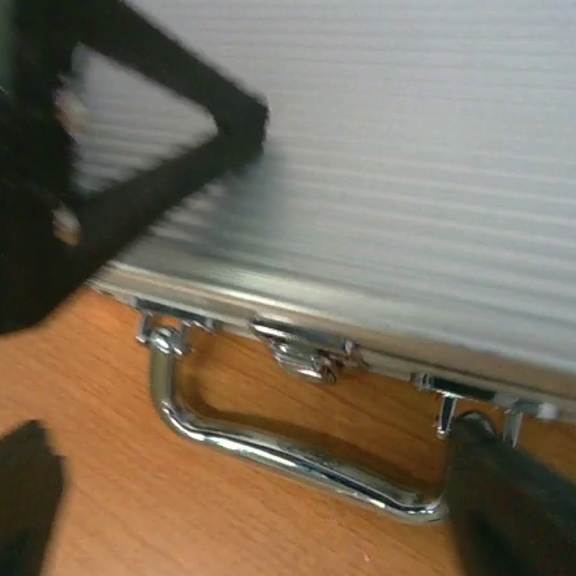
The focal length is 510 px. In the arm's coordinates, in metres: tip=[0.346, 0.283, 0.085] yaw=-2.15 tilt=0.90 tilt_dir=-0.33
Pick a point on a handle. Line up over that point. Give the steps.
Handle: at (283, 458)
Spot straight below the gripper: (317, 465)
Error right in the picture ≈ -0.010 m
Error up in the picture ≈ 0.002 m
Picture right, in the arm's axes = (cos(yaw), sin(yaw)) = (cos(-2.15), sin(-2.15)) = (-0.547, -0.837)
Picture up, in the arm's axes = (-sin(yaw), cos(yaw)) = (0.837, -0.547)
Move = error right * picture right + error up * picture up = -0.010 * (-0.547, -0.837) + 0.002 * (0.837, -0.547) = (0.007, 0.007) m
New position = tip + move = (0.346, 0.283) + (0.007, 0.007) = (0.353, 0.290) m
Length of the move = sqrt(0.007^2 + 0.007^2) = 0.010 m
Already lined up (within 0.02 m)? 0.010 < 0.02, so yes
